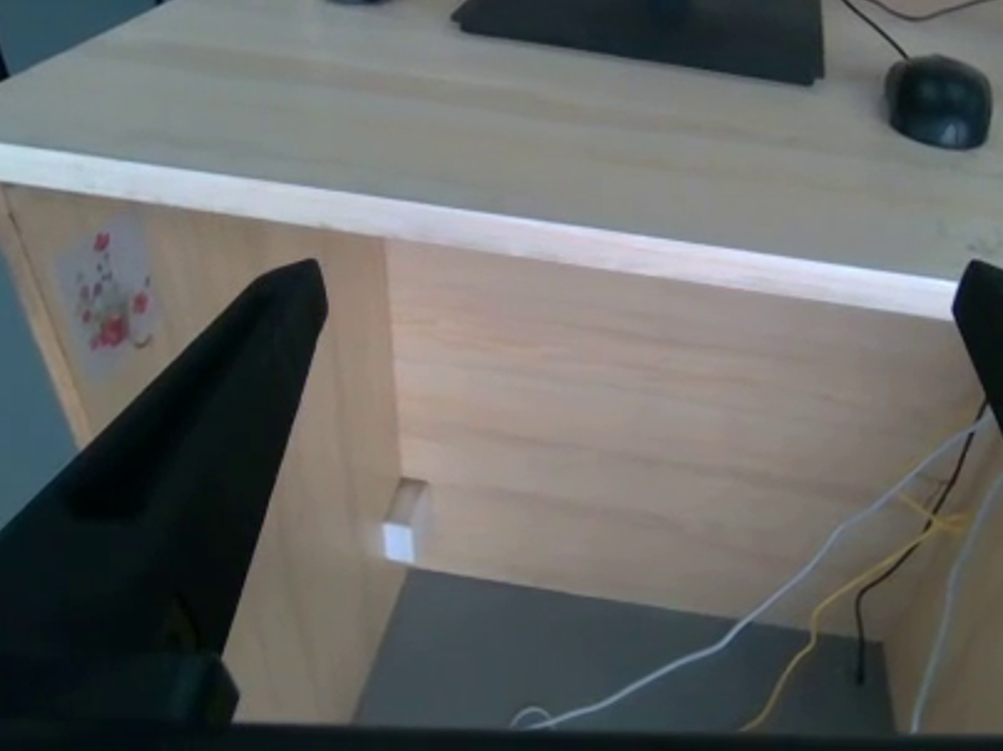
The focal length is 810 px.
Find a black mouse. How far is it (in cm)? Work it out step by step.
Pixel: (939, 90)
Endpoints: (887, 101), (991, 101)
Size in the image = 991 - 887 = 104 px
Actual size ≈ 5.2 cm
Depth = focal length · actual size / size in the image = 810 · 5.2 / 104 = 40.5 cm
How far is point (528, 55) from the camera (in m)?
0.47
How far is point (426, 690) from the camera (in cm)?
108.3
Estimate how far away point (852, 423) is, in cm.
95.0
